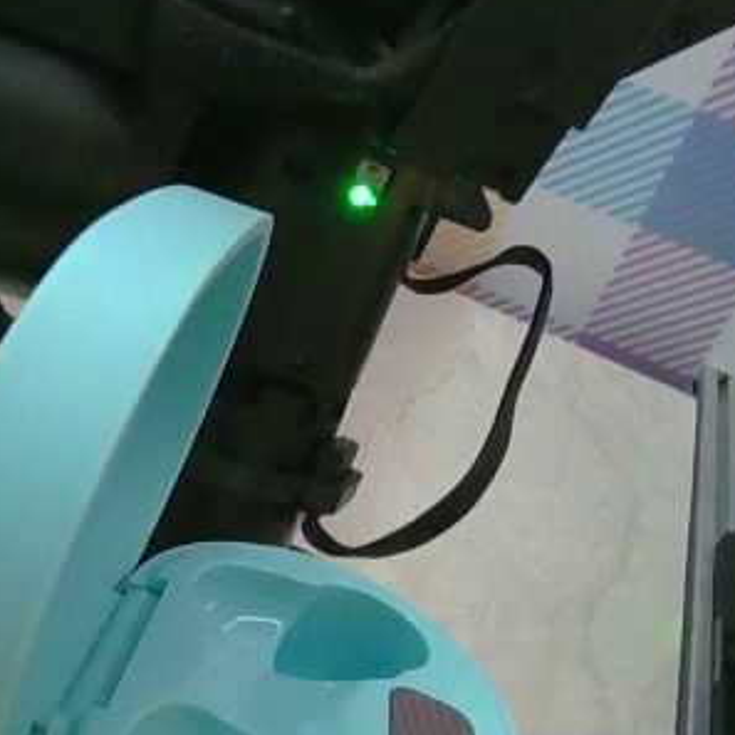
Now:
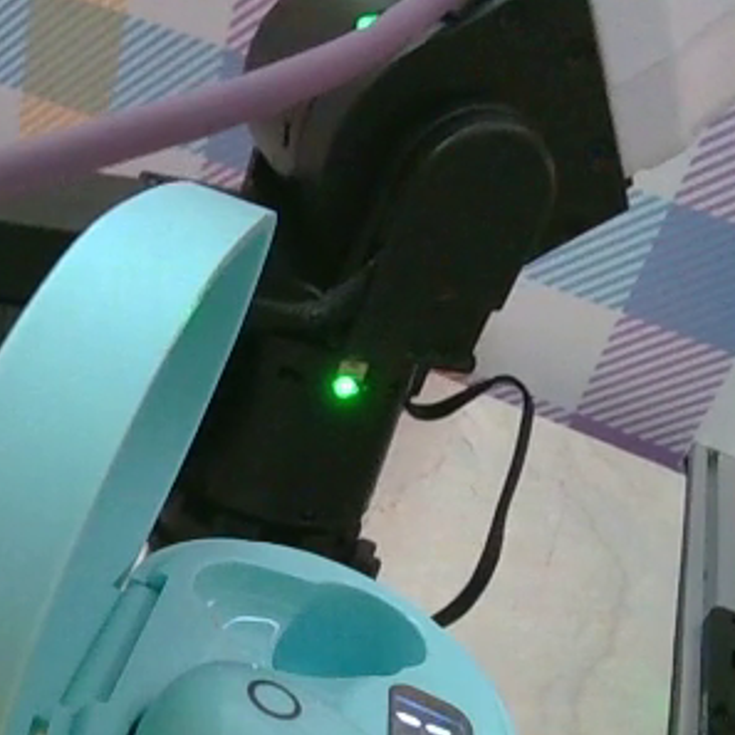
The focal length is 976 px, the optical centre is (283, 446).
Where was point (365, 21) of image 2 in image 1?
out of view
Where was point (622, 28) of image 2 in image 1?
out of view
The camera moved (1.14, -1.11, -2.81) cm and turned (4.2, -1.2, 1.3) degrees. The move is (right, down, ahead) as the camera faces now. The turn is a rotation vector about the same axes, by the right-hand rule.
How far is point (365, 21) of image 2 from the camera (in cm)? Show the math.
In image 1: out of view, so can't triangulate
Depth ~ 19.9 cm
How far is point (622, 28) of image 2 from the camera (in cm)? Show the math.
In image 1: out of view, so can't triangulate
Depth ~ 18.9 cm
